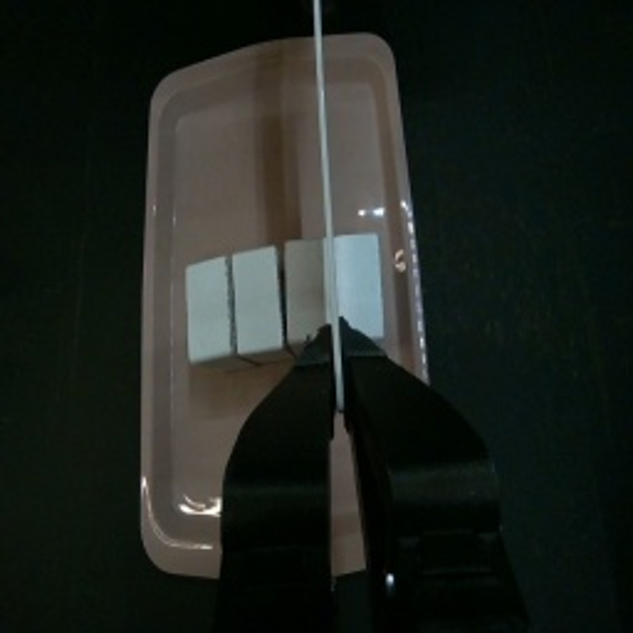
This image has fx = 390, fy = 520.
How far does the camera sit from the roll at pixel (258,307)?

0.176 metres

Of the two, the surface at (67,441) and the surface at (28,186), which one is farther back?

the surface at (28,186)

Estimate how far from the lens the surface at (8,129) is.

0.267 metres

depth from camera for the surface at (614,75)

0.232 metres

